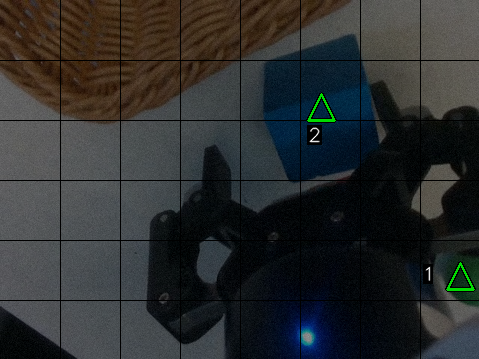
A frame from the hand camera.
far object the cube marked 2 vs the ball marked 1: The ball
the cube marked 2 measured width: 4.9cm
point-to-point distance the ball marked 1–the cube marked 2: 19.7cm
